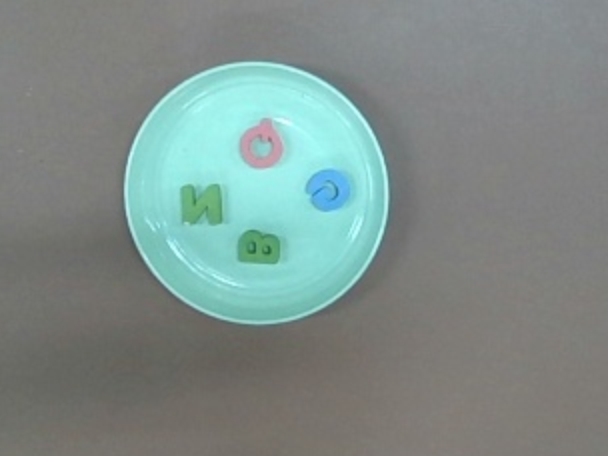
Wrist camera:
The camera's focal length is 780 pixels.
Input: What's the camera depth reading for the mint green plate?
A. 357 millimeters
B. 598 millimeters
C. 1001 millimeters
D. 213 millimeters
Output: B. 598 millimeters
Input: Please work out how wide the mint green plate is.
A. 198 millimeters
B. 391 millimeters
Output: A. 198 millimeters
